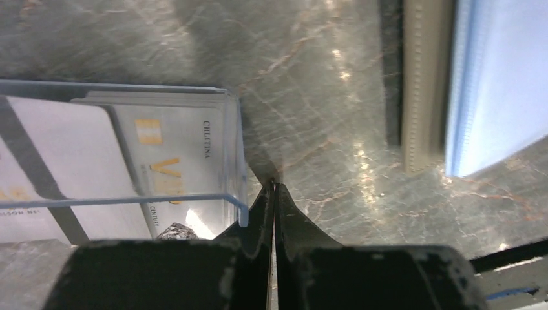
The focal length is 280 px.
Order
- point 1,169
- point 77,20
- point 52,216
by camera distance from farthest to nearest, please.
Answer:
1. point 52,216
2. point 1,169
3. point 77,20

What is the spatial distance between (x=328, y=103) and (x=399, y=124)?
0.132ft

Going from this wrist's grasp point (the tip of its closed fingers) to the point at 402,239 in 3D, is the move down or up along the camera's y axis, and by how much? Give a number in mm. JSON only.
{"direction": "down", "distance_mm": 43}

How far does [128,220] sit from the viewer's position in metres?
0.140

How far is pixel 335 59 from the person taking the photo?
11.4 cm

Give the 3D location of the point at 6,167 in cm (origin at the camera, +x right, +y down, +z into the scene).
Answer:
(-11.2, 0.5, 11.5)

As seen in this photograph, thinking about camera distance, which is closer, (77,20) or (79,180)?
(77,20)

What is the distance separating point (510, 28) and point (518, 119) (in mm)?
46

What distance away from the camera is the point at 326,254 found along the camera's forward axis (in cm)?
3.3

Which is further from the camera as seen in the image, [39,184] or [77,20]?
[39,184]

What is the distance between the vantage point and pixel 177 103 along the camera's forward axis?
11.2 cm

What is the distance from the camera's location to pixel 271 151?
13.9 centimetres

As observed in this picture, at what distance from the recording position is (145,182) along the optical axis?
0.126m

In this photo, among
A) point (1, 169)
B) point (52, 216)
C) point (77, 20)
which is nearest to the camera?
point (77, 20)

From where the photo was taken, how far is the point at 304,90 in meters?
0.120

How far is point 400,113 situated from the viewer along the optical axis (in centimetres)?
13.5

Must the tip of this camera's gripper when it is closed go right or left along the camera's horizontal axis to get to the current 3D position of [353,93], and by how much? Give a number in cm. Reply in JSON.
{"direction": "right", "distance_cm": 3.5}

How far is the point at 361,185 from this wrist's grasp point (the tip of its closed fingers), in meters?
0.052

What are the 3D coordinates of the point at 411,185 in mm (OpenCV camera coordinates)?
(80, 17, 168)

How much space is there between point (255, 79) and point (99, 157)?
0.073 m

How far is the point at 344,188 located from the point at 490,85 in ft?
0.279

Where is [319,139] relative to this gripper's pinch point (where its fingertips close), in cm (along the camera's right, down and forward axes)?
(2.2, -2.7, -1.2)

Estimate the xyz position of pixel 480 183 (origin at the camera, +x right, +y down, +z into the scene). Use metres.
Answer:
(0.127, 0.017, 0.175)

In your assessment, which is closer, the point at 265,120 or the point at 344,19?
the point at 344,19

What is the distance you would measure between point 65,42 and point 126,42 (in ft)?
0.066

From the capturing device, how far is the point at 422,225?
0.645 feet
